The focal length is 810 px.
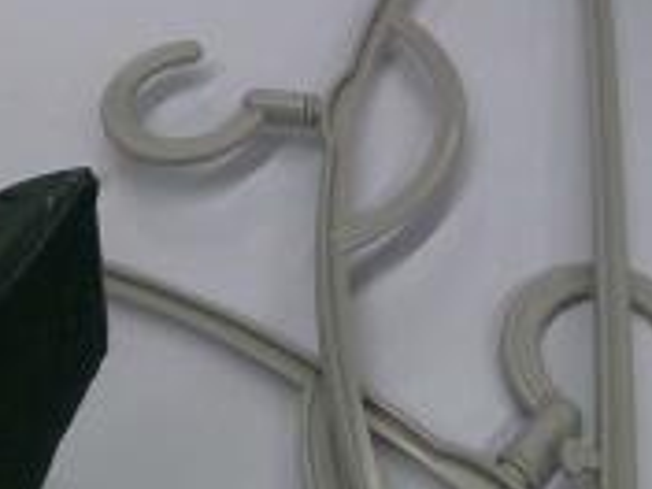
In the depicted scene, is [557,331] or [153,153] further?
[153,153]

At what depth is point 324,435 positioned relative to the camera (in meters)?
0.24

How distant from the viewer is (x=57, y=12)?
351 millimetres

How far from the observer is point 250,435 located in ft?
0.80

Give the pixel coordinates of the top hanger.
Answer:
[472,183]

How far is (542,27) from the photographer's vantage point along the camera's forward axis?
33.2cm

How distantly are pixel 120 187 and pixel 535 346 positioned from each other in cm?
15.6

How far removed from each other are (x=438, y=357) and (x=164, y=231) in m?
0.10

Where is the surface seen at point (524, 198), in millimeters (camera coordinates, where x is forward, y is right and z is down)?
(284, 70, -17)

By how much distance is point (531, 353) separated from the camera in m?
0.25

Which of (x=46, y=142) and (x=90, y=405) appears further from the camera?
(x=46, y=142)

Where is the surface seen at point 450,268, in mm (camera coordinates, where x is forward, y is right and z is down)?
(270, 41, 8)

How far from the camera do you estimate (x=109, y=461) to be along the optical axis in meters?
0.24

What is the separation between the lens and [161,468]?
0.782ft

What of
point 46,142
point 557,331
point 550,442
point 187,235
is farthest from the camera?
point 46,142

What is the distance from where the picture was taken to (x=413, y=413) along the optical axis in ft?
0.80

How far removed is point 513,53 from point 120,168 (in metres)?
0.16

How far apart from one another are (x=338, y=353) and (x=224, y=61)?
14.6 centimetres
